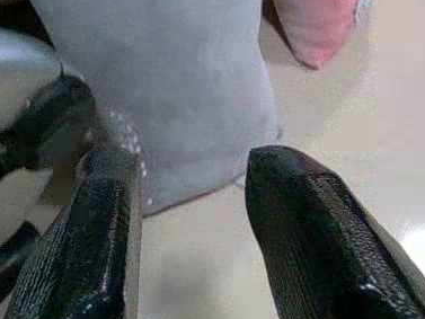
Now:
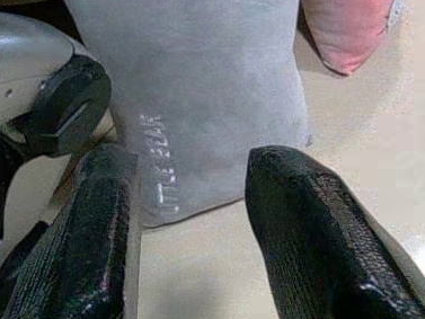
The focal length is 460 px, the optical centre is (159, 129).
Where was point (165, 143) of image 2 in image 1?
[135, 139]
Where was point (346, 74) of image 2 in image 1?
[317, 68]
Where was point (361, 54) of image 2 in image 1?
[330, 48]
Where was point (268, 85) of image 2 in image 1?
[234, 81]
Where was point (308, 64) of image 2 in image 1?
[279, 58]
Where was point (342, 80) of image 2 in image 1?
[312, 73]
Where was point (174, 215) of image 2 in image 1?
[147, 208]
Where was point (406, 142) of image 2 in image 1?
[375, 133]
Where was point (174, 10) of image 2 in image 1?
[137, 11]
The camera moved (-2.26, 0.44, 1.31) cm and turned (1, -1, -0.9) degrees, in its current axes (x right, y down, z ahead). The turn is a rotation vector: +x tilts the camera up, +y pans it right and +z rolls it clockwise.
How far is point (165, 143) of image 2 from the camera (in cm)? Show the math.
In image 1: (135, 139)
Lens distortion: small
With the camera's turn undone = (135, 139) rotated by (-1, 1, 0.9) degrees = (143, 147)
Parallax in x = 143 − 165 = -22 px
Pixels from centre = 143 − 159 = -16 px
Depth = (focal length × move right − pixels from centre × move ahead) / parallax = (460 × (-2.26) − (-16) × 1.31) / (-22) = (-1039.6 − (-20.96)) / (-22) = -1018.64 / (-22) = 46.3 cm
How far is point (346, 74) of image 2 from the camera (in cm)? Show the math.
In image 1: (317, 68)
Lens distortion: small
With the camera's turn undone = (317, 68) rotated by (-1, 1, 0.9) degrees = (327, 78)
Parallax in x = 327 − 346 = -19 px
Pixels from centre = 327 − 159 = 168 px
Depth = (focal length × move right − pixels from centre × move ahead) / parallax = (460 × (-2.26) − 168 × 1.31) / (-19) = (-1039.6 − 220.08) / (-19) = -1259.68 / (-19) = 66.3 cm
